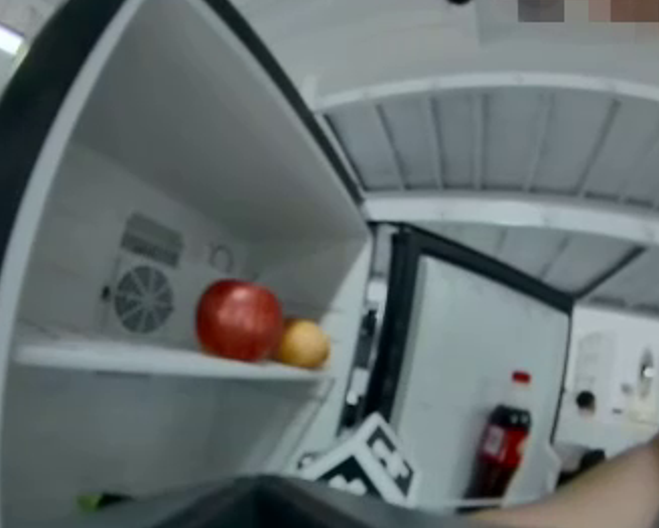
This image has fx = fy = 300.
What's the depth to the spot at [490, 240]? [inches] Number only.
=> 30.8
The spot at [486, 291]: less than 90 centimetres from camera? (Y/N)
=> Y
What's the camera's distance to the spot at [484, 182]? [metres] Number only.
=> 1.286
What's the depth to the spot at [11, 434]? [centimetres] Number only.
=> 15.3
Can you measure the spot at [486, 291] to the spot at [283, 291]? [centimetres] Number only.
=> 30.6
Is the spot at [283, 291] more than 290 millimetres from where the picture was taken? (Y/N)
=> Y
